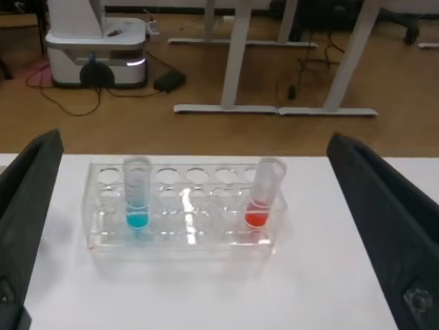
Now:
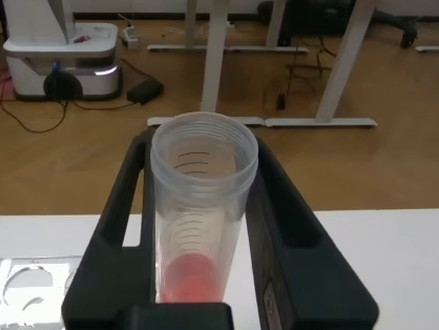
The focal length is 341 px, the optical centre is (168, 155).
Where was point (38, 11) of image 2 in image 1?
[79, 7]
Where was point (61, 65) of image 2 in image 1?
[96, 56]
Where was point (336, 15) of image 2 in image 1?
[344, 12]
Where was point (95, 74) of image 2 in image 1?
[126, 64]
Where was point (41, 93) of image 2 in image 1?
[77, 81]
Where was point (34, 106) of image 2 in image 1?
[71, 93]
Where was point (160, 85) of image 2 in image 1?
[182, 75]
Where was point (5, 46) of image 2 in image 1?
[47, 39]
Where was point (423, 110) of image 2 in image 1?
[421, 103]
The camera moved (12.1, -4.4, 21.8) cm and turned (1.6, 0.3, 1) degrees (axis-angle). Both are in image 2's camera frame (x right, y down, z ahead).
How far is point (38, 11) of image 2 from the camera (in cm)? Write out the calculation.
In image 1: (79, 7)
Lens distortion: small
With the camera's turn undone = (79, 7) rotated by (-1.6, -0.3, -1) degrees = (76, 20)
Shift in x = 76 − 38 = 38 px
Pixels from centre = 76 − 168 = -92 px
Depth = (focal length × move right − pixels from centre × move ahead) ÷ shift = (341 × 12.1 − (-92) × 21.8) ÷ 38 = (4126.1 − (-2005.6)) ÷ 38 = 6131.7 ÷ 38 = 161.4 cm
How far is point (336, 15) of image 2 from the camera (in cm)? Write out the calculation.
In image 1: (344, 12)
Lens distortion: small
With the camera's turn undone = (344, 12) rotated by (-1.6, -0.3, -1) degrees = (337, 20)
Shift in y = 20 − 15 = 5 px, too small to triangulate
Depth ≈ 269.2 cm
